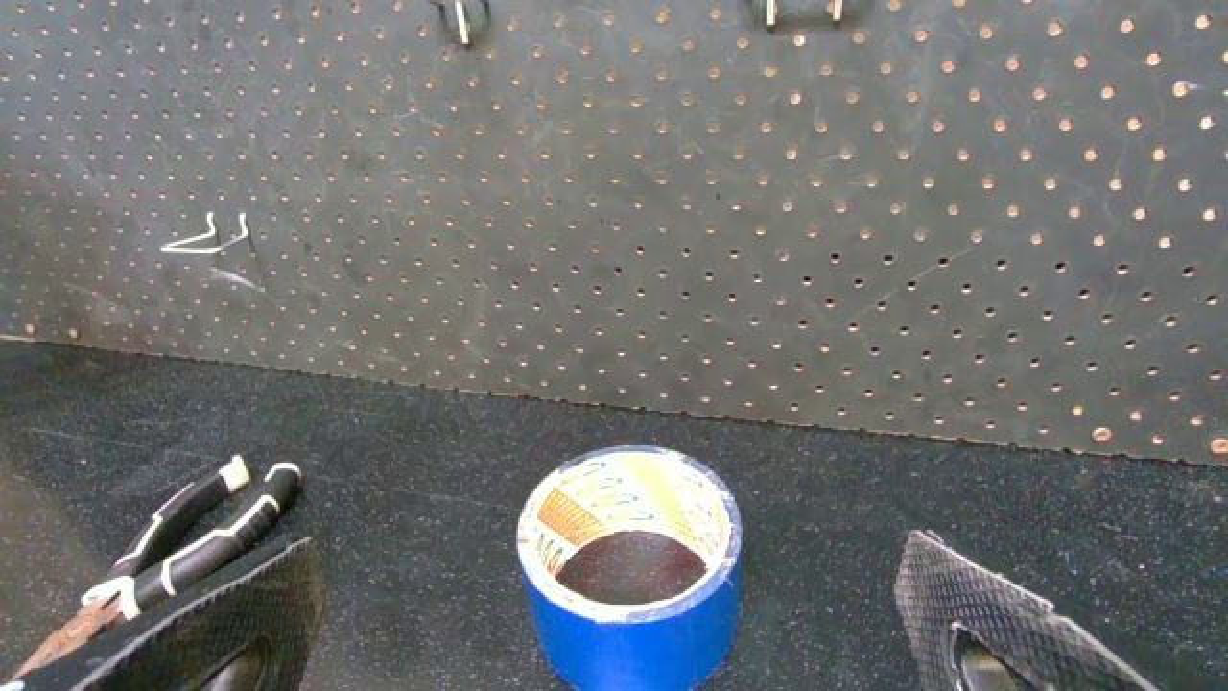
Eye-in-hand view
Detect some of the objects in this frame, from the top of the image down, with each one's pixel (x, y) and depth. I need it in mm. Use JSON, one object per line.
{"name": "black pegboard", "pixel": [987, 221], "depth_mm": 301}
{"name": "pliers with black handles", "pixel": [148, 572], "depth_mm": 304}
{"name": "blue tape roll", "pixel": [676, 643], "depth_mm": 222}

